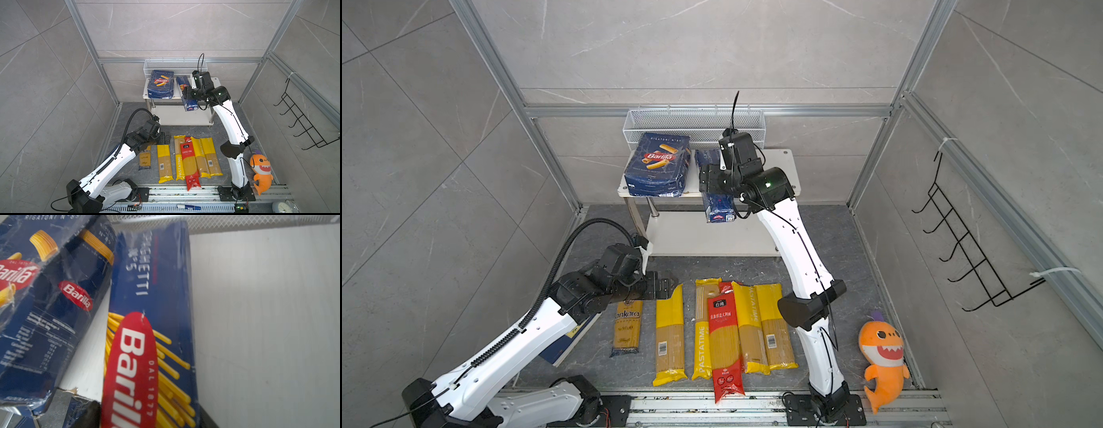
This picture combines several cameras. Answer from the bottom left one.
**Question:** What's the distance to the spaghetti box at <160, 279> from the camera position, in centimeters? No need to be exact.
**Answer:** 9

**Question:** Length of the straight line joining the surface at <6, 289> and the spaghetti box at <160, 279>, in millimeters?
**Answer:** 143

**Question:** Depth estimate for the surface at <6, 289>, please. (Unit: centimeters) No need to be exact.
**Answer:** 11

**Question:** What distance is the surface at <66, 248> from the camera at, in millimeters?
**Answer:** 118

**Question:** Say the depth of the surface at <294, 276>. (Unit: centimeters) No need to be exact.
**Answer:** 15

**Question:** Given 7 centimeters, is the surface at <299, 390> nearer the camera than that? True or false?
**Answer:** false

